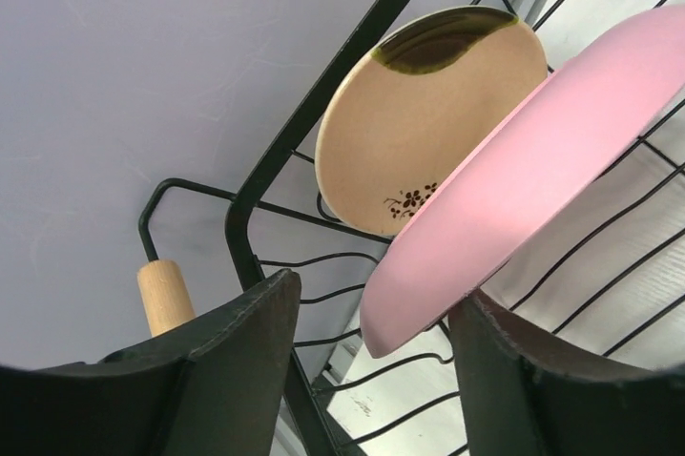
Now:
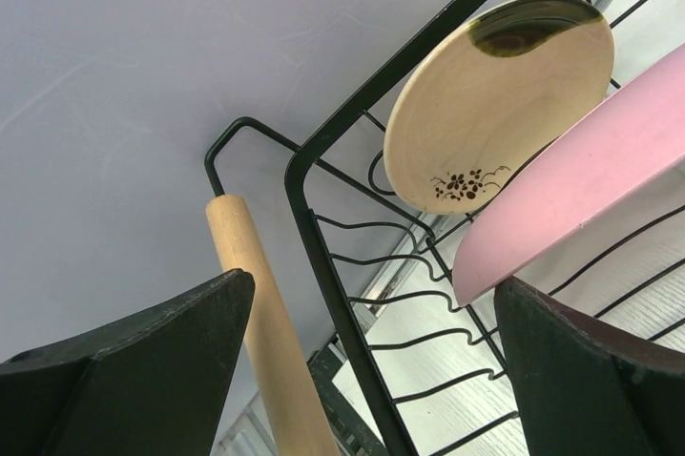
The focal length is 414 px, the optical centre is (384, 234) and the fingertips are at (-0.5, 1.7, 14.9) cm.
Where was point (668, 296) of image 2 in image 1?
[640, 294]
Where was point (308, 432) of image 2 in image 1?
out of view
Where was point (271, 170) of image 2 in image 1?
[211, 221]
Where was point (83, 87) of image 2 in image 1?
out of view
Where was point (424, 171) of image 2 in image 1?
[371, 195]
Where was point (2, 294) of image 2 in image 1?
out of view
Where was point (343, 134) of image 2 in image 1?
[278, 176]
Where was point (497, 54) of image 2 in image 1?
[418, 72]
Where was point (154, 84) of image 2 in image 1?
[64, 168]
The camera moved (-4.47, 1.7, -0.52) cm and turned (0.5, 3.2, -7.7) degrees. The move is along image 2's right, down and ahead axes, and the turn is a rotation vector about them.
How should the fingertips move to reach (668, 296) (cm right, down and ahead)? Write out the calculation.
In image 1: (640, 294)
Lens distortion: small
Without the rotation = (640, 294) rotated by (-0.5, -3.2, 7.7) degrees = (599, 327)
Parallax in x = 599 - 668 = -69 px
Pixels from centre = 599 - 384 = 215 px
Depth = (focal length * move right - pixels from centre * move ahead) / parallax = (414 * (-4.47) - 215 * (-0.52)) / (-69) = (-1850.58 - (-111.8)) / (-69) = -1738.78 / (-69) = 25.2 cm
Right of the camera ≈ 17.5 cm
Down from the camera ≈ 3.8 cm
Offset = (right, down, depth) - fingertips = (17.5, 3.8, 25.2) - (-0.5, 1.7, 14.9) = (18.0, 2.1, 10.3) cm
Would closing now pinch that exact spot? no
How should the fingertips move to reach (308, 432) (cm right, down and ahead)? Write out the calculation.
In image 1: out of view, so can't triangulate
Depth by eye ≈ 13.2 cm
Right of the camera = (x - centre x) * depth / focal length = (308 - 384) * 13.2 / 414 = -2.4 cm
Down from the camera = (y - centre y) * depth / focal length = (432 - 234) * 13.2 / 414 = 6.3 cm
Offset = (right, down, depth) - fingertips = (-2.4, 6.3, 13.2) - (-0.5, 1.7, 14.9) = (-1.9, 4.6, -1.7) cm
Would closing now pinch that exact spot? maybe
